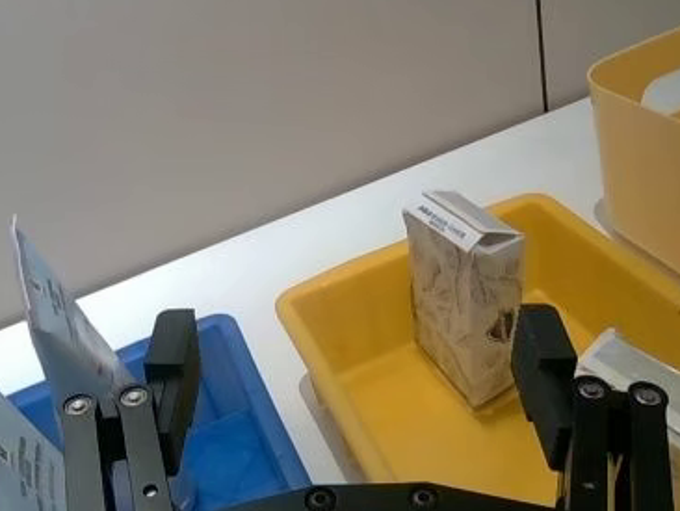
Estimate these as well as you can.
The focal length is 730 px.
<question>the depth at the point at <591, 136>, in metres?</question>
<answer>0.662 metres</answer>
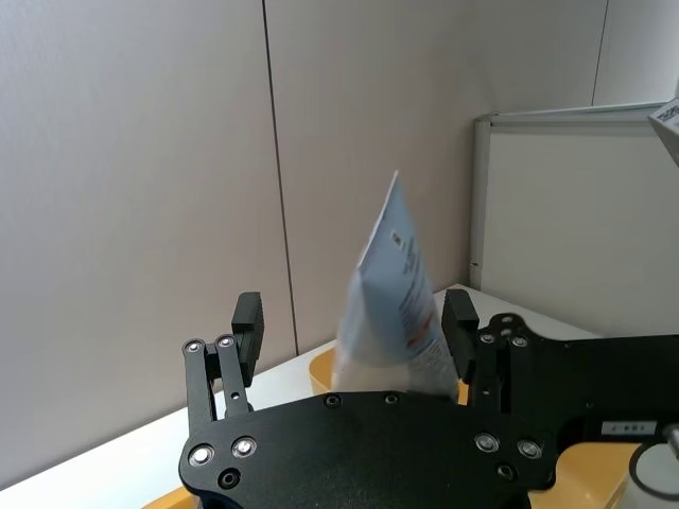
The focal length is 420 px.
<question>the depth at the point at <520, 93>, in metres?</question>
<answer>0.922 metres</answer>
